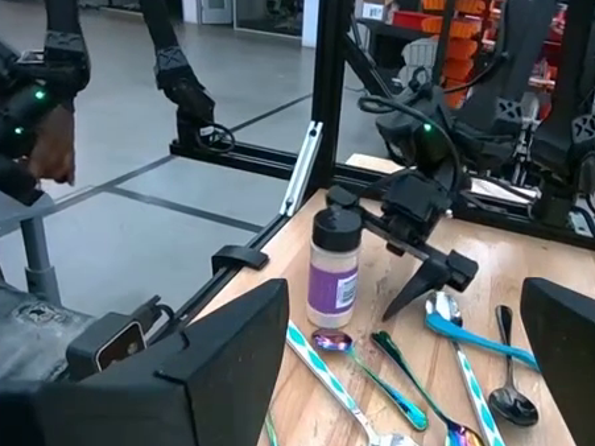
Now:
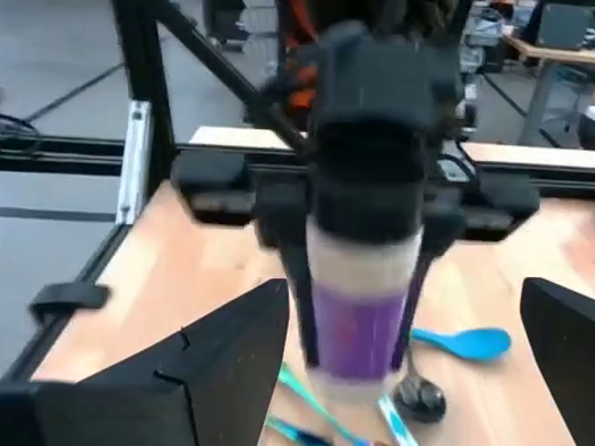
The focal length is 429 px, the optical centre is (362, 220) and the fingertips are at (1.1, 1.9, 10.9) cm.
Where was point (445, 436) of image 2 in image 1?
[531, 442]
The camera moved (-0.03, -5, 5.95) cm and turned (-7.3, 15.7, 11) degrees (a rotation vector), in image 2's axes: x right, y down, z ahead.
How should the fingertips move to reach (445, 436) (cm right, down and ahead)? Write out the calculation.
In image 1: (531, 442)
Lens distortion: small
Without the rotation = (531, 442) rotated by (7.3, -15.7, -11) degrees = (430, 343)
Disparity in y = 343 - 436 = -93 px
Pixels from centre = 343 - 220 = 123 px
Depth = (focal length * move down - pixels from centre * move ahead) / disparity = (429 * (-5) - 123 * 5.95) / (-93) = (-2145 - 731.85) / (-93) = -2876.85 / (-93) = 30.9 cm
Right of the camera = (x - centre x) * depth / focal length = (445 - 362) * 30.9 / 429 = 6.0 cm
Down from the camera = (y - centre y) * depth / focal length = (436 - 220) * 30.9 / 429 = 15.6 cm
Offset = (right, down, depth) - fingertips = (6.0, 15.6, 30.9) - (1.1, 1.9, 10.9) = (4.9, 13.7, 20.0) cm
Between the fingers? no
